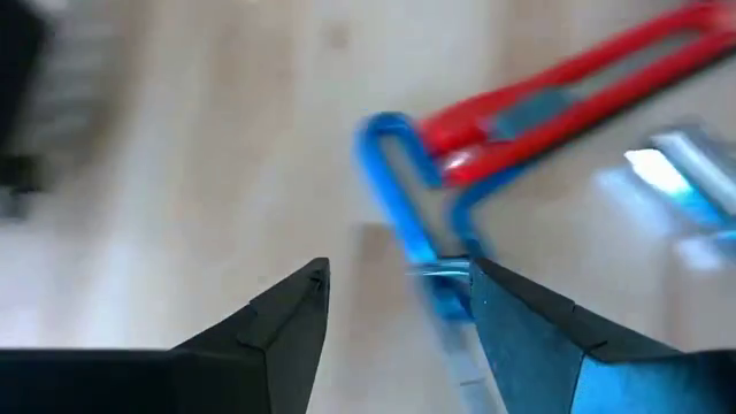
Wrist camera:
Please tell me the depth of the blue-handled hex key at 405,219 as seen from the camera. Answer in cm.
16.9 centimeters
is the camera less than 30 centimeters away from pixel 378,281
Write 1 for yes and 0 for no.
1
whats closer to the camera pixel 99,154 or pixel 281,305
pixel 281,305
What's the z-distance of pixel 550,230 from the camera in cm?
16.7 centimeters
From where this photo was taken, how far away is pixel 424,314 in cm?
17.1 centimeters
